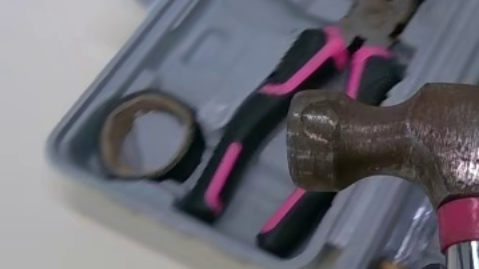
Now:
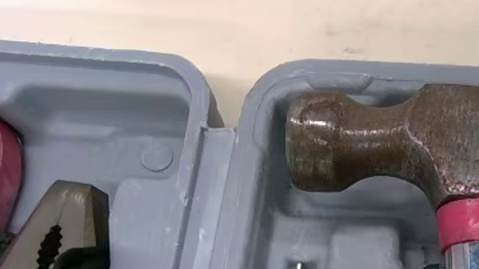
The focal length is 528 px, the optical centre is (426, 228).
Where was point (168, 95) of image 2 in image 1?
out of view
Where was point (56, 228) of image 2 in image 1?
out of view
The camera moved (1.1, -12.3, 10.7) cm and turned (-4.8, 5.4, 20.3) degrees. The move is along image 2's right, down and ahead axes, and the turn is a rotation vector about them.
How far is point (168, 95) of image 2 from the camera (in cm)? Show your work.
Match in image 1: out of view, so can't triangulate
Depth by eye ≈ 13.0 cm
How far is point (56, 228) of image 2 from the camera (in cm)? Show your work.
Match in image 1: out of view, so can't triangulate
Depth by eye ≈ 11.9 cm
